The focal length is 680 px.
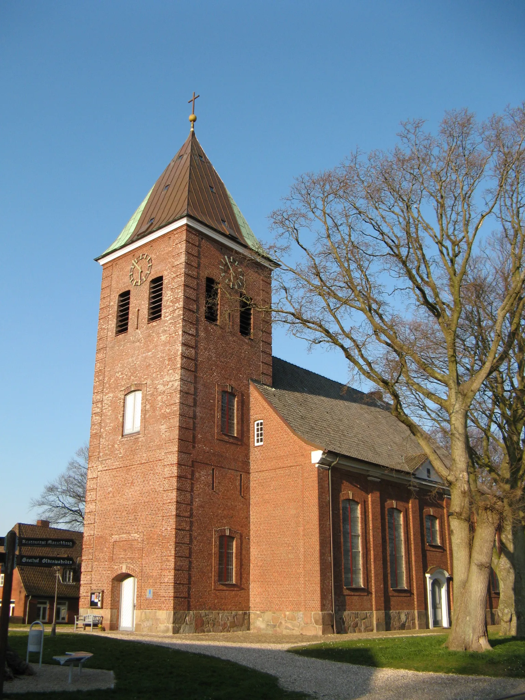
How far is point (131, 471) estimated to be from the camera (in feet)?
79.6

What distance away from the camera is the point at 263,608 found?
23.4m

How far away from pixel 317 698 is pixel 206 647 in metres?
6.67

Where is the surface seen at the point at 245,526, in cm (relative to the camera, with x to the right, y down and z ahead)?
(-62, 647, 2473)

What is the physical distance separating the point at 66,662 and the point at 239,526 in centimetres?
1278

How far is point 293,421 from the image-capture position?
25.4 metres

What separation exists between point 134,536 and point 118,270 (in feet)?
36.0

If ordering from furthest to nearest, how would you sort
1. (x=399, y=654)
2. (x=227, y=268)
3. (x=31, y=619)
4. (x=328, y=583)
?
(x=31, y=619) > (x=227, y=268) > (x=328, y=583) > (x=399, y=654)

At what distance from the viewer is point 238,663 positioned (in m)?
13.8

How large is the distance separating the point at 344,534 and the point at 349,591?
1918 millimetres

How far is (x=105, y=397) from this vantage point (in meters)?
26.5

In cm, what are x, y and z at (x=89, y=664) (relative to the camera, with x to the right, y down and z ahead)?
(-330, 600, 1288)

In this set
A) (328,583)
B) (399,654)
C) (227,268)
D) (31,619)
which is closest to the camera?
(399,654)

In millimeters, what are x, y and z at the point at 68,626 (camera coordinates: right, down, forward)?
(-8075, 11469, 28094)

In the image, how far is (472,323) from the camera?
67.9 ft

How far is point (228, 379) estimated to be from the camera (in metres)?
25.8

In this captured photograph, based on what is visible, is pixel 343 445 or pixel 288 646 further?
pixel 343 445

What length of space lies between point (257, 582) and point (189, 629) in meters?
3.34

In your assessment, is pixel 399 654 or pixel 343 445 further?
pixel 343 445

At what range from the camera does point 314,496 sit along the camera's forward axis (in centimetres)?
2300

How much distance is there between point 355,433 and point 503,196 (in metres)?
13.2

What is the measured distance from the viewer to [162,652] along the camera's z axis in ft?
48.2
